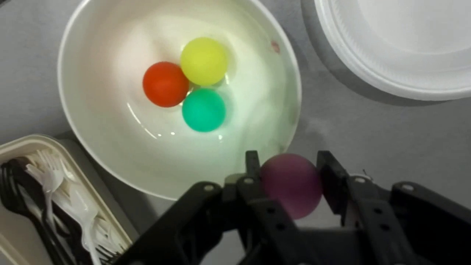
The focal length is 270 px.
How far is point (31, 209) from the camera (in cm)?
33.2
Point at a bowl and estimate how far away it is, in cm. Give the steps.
Position in the image: (125, 34)
Edge pixels: (61, 99), (300, 99)
Apparent size = 300 - 61 = 239 px
Physical size ≈ 17.8 cm
Depth = focal length * physical size / apparent size = 270 * 17.8 / 239 = 20.1 cm
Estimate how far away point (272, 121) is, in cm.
23.4
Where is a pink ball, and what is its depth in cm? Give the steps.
Position in the image: (291, 183)
Edge pixels: (268, 159), (317, 205)
Apparent size = sqrt((317 - 268)^2 + (205 - 159)^2) = 67 px
Physical size ≈ 3.8 cm
Depth = focal length * physical size / apparent size = 270 * 3.8 / 67 = 15.3 cm
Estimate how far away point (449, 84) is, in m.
0.250
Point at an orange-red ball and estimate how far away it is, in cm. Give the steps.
Position in the image: (166, 83)
Edge pixels: (152, 65), (178, 104)
Apparent size = sqrt((178 - 152)^2 + (104 - 65)^2) = 47 px
Physical size ≈ 4.0 cm
Depth = focal length * physical size / apparent size = 270 * 4.0 / 47 = 23.0 cm
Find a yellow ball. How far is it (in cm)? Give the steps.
Position in the image: (203, 61)
Edge pixels: (204, 37), (204, 85)
Apparent size = 85 - 37 = 48 px
Physical size ≈ 4.0 cm
Depth = focal length * physical size / apparent size = 270 * 4.0 / 48 = 22.5 cm
